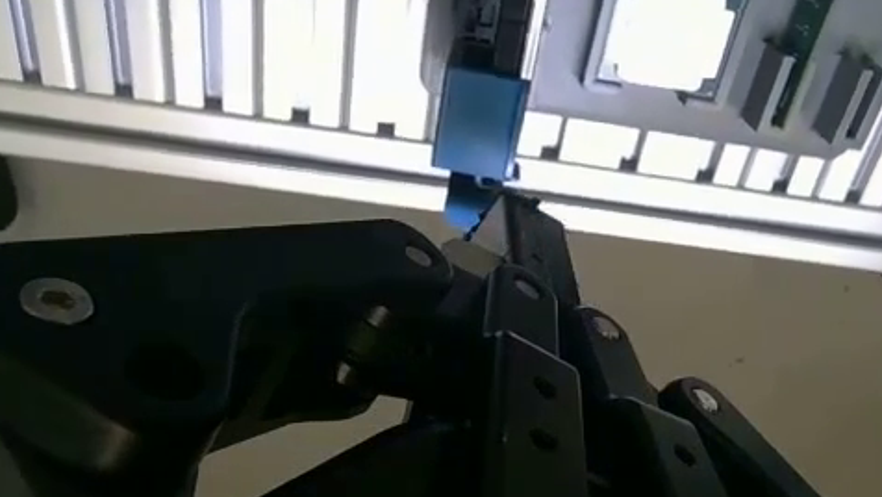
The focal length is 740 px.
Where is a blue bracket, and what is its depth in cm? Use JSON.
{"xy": [480, 114], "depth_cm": 18.1}
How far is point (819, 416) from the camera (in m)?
1.617
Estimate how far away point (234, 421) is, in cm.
9.5
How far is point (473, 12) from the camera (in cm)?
17.2
